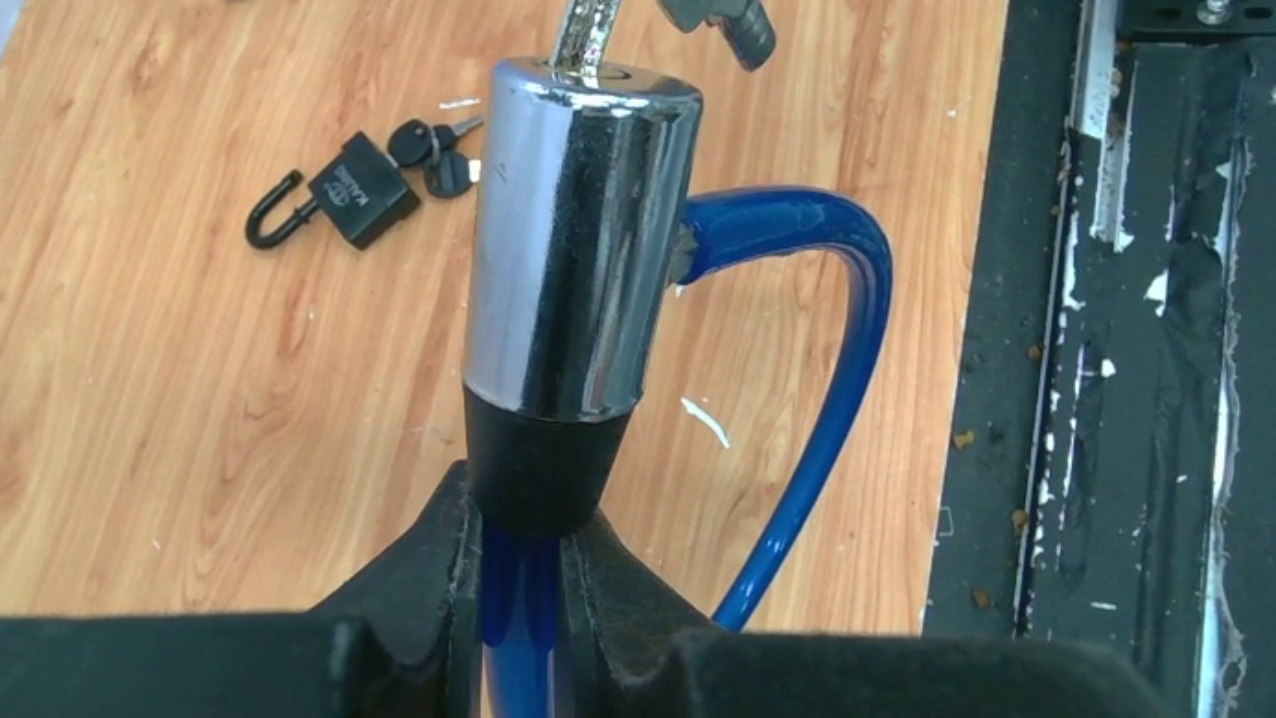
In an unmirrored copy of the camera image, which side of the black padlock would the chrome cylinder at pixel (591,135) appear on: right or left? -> right
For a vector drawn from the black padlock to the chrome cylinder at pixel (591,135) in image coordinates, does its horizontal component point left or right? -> right
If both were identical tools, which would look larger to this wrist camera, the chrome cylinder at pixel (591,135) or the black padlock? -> the chrome cylinder
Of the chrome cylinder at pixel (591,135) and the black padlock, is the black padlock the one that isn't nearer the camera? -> yes
